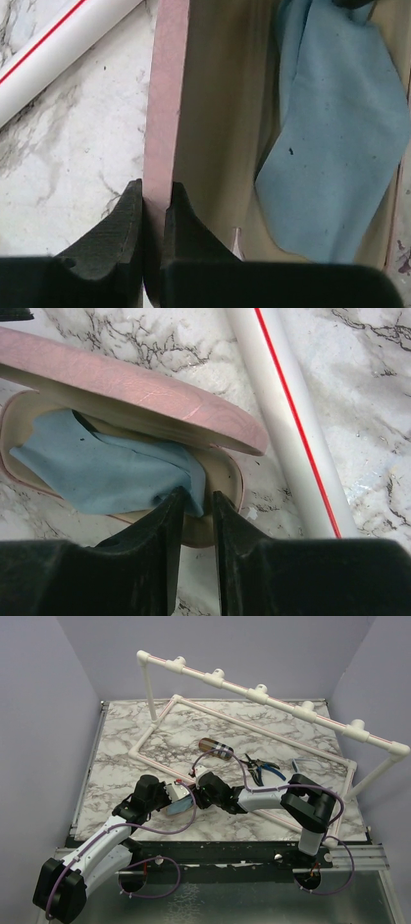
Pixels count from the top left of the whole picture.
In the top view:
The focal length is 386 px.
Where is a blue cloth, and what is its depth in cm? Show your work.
Position in the image: (340, 148)
Edge pixels: (280, 101), (409, 119)
Span in pixels = sqrt((409 - 280)^2 + (119 - 101)^2) = 130 px
Real span: about 4.9 cm
Distance = focal length * real span / span in pixels = 386 * 4.9 / 130 = 14.5 cm
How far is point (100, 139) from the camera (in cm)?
22.9
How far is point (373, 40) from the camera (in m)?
0.15
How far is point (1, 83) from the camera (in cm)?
22.1
